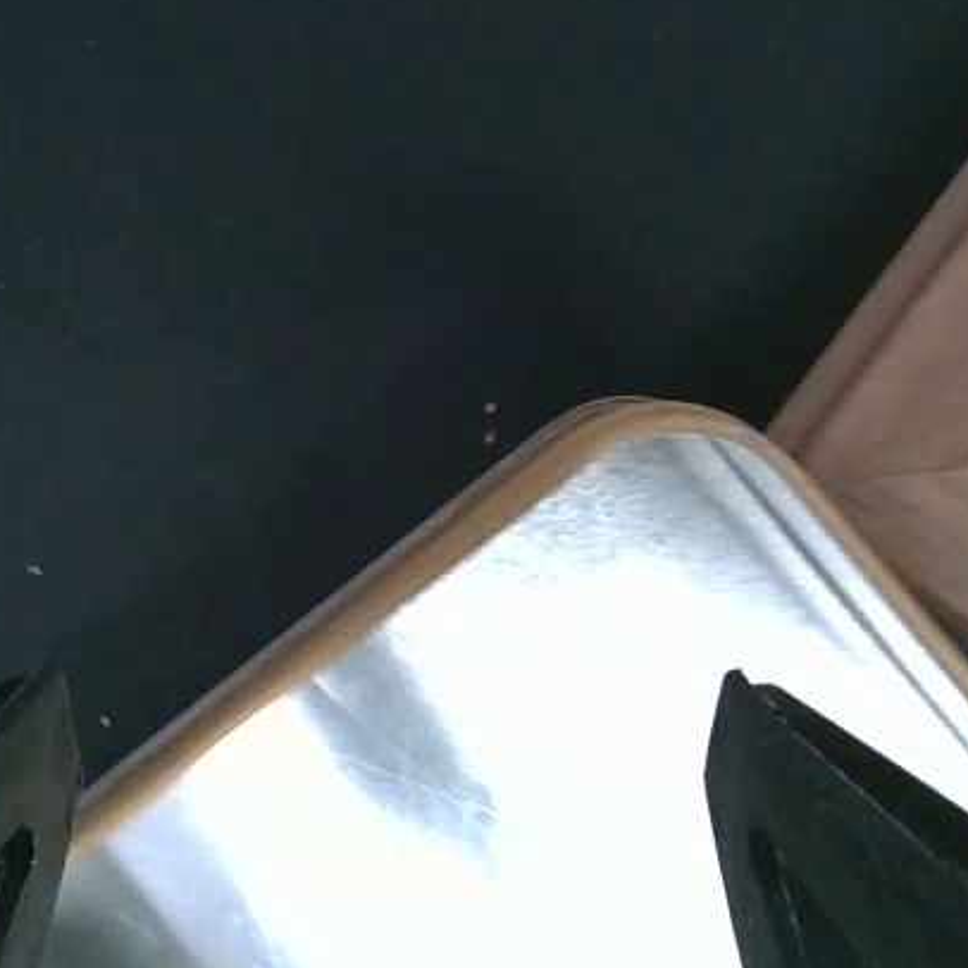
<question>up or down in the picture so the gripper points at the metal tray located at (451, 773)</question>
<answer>down</answer>
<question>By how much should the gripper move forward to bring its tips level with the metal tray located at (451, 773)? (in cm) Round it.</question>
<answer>6</answer>
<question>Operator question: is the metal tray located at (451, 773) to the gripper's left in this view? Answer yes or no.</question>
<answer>No</answer>
